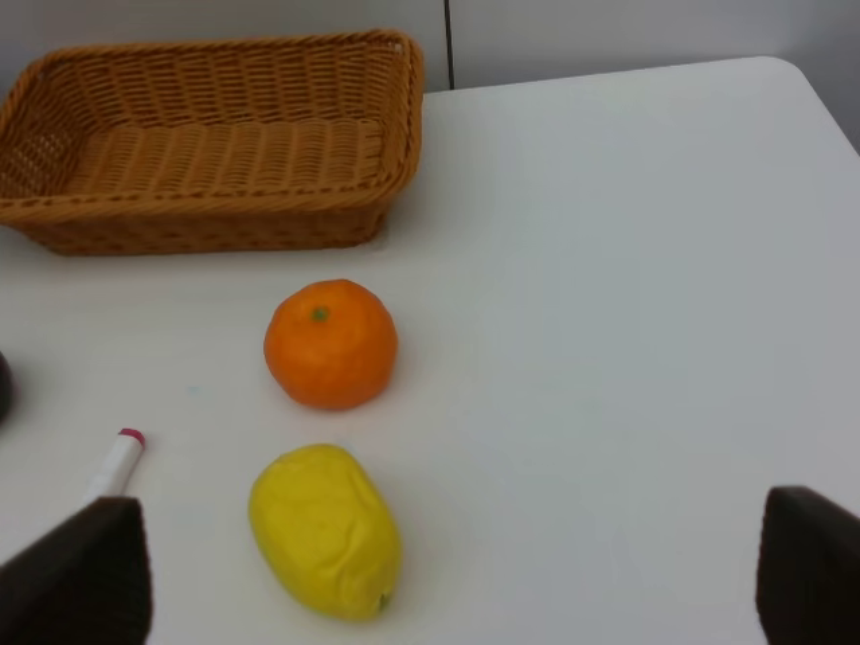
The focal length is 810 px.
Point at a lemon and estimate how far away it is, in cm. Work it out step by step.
Pixel: (324, 527)
Opposite edges: (278, 460), (378, 611)
Apparent size = √((378 − 278)² + (611 − 460)²) = 181 px
Actual size ≈ 8.1 cm
Distance = focal length × actual size / apparent size = 810 × 8.1 / 181 = 36.2 cm
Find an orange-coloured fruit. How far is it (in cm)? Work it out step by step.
Pixel: (329, 348)
Opposite edges: (273, 375), (390, 317)
Apparent size = √((390 − 273)² + (375 − 317)²) = 131 px
Actual size ≈ 6.9 cm
Distance = focal length × actual size / apparent size = 810 × 6.9 / 131 = 42.7 cm
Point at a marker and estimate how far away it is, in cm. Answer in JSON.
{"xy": [109, 483], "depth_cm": 42.2}
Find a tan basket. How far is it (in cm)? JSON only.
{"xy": [273, 141], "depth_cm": 63.0}
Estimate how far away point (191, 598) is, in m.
0.385
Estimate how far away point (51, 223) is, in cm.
48.4
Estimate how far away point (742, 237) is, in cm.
52.3
